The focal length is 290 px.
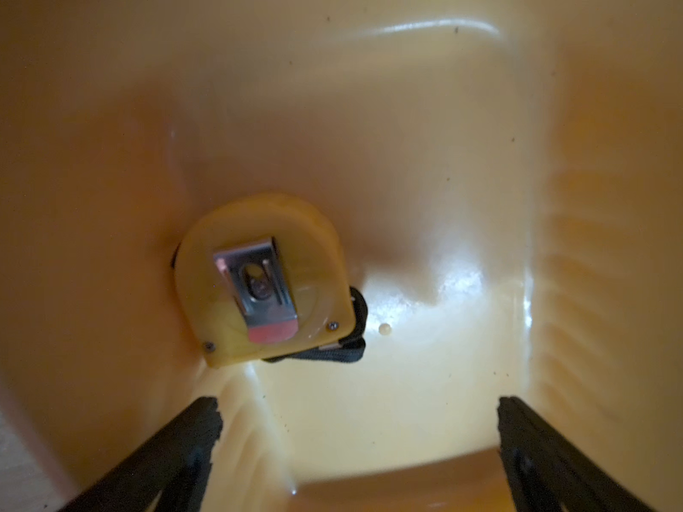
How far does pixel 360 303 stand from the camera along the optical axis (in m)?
0.123

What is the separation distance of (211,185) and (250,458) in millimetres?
124

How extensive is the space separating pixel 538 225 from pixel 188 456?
0.144 m

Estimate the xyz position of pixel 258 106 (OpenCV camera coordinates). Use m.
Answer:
(-0.029, -0.050, 0.102)

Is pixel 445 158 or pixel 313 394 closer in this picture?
pixel 445 158

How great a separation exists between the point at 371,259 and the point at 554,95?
0.087 meters

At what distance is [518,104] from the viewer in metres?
0.101

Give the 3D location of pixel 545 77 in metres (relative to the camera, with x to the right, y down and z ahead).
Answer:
(0.072, -0.059, 0.098)

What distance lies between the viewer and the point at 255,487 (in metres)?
0.149

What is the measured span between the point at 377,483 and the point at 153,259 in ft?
0.526

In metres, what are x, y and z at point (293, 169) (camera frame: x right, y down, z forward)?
(-0.018, -0.031, 0.109)

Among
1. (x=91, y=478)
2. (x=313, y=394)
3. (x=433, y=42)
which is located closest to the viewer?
(x=91, y=478)

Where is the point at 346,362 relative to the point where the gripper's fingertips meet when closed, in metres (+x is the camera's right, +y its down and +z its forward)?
(-0.001, -0.004, 0.035)

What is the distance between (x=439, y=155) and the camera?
10.7 centimetres

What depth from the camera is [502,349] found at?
0.444ft

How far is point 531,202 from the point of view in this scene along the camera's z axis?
0.368ft

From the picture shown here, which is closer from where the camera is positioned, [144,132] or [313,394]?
[144,132]

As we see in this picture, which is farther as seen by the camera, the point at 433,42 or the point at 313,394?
the point at 313,394

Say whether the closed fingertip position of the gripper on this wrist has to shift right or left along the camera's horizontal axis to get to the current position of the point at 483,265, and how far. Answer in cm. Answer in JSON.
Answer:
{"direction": "right", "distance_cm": 5.8}

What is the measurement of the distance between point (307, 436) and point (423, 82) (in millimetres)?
164

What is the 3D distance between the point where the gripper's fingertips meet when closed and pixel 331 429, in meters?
0.068

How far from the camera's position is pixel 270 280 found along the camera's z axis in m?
0.097

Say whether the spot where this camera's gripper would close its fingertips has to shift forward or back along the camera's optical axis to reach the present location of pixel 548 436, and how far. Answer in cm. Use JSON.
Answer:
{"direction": "back", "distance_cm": 2.3}

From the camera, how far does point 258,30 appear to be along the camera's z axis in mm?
94

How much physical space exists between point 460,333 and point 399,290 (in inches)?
1.43

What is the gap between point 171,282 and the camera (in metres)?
0.106

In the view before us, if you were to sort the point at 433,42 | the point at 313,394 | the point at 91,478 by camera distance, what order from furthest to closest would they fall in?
1. the point at 313,394
2. the point at 433,42
3. the point at 91,478
